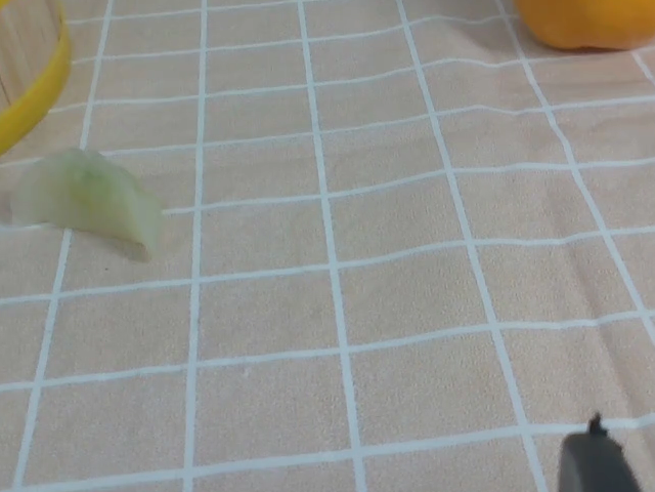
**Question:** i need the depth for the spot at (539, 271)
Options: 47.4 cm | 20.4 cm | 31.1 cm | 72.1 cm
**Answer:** 31.1 cm

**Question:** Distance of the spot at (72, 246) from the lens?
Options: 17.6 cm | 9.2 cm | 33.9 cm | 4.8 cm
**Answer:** 33.9 cm

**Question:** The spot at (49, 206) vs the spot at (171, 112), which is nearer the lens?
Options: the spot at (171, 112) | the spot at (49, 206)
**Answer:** the spot at (49, 206)

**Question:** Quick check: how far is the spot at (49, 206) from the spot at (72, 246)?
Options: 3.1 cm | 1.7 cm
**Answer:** 1.7 cm

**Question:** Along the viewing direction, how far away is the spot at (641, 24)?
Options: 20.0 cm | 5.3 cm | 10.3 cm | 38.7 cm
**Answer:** 38.7 cm

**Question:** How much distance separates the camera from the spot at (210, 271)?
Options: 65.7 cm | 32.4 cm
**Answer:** 32.4 cm

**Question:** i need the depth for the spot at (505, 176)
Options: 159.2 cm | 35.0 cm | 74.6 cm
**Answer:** 35.0 cm

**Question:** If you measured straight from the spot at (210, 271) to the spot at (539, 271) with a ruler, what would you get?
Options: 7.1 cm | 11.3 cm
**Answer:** 11.3 cm

